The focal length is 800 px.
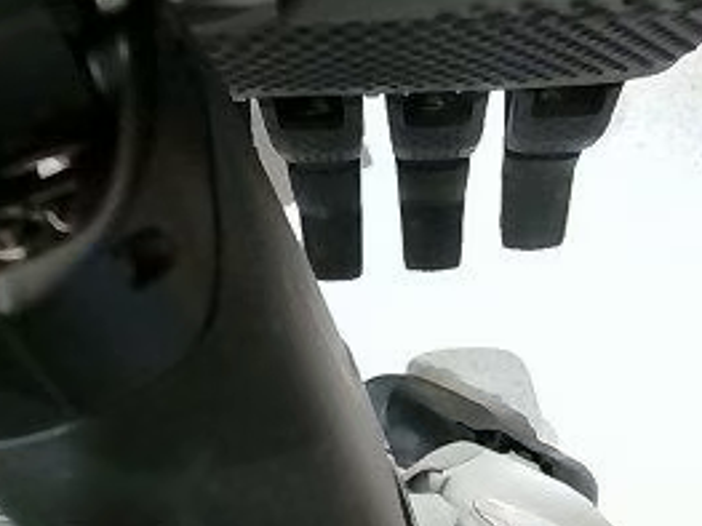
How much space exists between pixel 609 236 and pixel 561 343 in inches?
3.30

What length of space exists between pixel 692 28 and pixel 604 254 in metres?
0.536

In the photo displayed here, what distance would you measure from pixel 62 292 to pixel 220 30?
0.035 meters

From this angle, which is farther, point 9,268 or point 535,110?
point 535,110

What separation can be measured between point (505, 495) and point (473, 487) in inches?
0.53

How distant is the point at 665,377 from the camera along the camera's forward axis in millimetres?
566

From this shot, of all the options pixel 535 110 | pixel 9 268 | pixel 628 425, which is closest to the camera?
pixel 9 268

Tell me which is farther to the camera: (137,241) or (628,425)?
(628,425)

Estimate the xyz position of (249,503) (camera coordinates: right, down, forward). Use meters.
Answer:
(-0.009, 0.022, 0.071)

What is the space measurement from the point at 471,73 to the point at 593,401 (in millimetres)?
520

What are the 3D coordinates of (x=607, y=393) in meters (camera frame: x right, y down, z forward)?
(0.187, 0.095, 0.576)

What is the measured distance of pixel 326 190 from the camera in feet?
0.542

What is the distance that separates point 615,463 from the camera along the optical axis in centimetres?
56.6

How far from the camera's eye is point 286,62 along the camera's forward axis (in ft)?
0.306

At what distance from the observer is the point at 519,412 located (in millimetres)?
584

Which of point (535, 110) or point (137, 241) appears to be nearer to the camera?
point (137, 241)

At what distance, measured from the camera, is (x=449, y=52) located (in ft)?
0.301

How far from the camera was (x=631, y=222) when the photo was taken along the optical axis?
0.593 meters

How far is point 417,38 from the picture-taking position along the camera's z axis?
8.7cm

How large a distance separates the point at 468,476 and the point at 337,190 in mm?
193

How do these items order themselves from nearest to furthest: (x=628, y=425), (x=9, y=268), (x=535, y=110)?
(x=9, y=268) < (x=535, y=110) < (x=628, y=425)

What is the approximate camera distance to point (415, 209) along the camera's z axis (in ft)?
0.616

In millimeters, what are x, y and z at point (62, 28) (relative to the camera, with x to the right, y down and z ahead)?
(-18, -14, 53)
